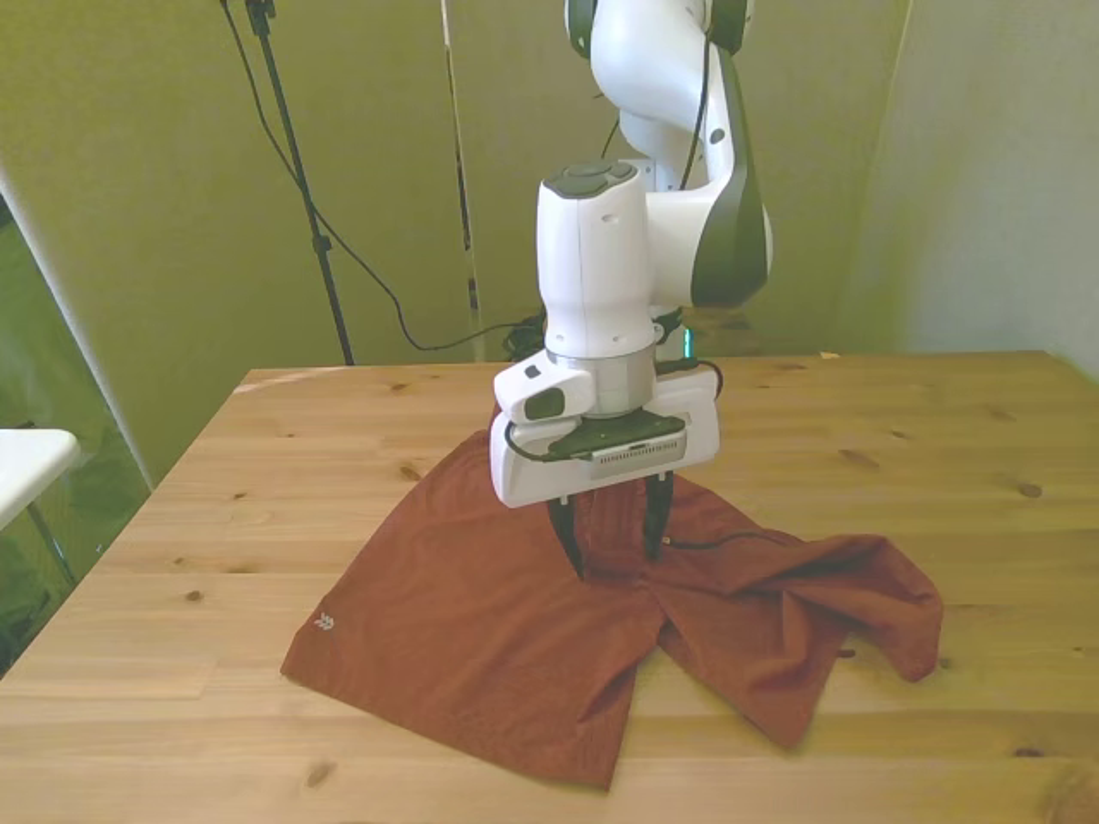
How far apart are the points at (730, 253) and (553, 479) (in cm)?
22.7
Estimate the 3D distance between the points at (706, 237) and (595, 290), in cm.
11.1
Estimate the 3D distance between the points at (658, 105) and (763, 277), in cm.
21.9
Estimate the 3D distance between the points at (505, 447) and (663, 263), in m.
0.193
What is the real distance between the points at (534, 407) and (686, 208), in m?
0.199
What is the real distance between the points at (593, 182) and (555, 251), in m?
0.053
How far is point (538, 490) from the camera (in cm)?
55.3
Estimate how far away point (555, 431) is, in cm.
53.6
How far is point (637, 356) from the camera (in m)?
0.505
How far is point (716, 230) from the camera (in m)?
0.516
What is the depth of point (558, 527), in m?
0.581
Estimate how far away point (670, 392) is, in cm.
55.2
